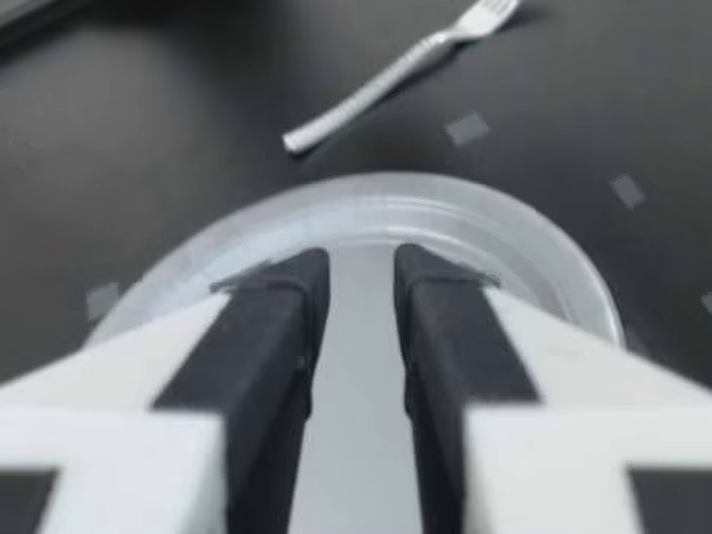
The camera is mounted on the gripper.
**For this image, determine the depth of pixel (80, 223). Answer in metres. No need to be exact. Digits only.**
0.57

**How far is pixel (448, 108) from me, looking through this camera (metres)? No need to be exact. Digits only.**
0.52

**Where along the depth axis is pixel (284, 82), counting from the camera (metres)? No need to be exact. Digits only.**
0.59

**What's the depth to pixel (238, 121) (metres)? No need to be exact. Digits only.**
0.58

**Which lies at the greater depth: pixel (344, 100) or pixel (468, 200)?**
pixel (344, 100)

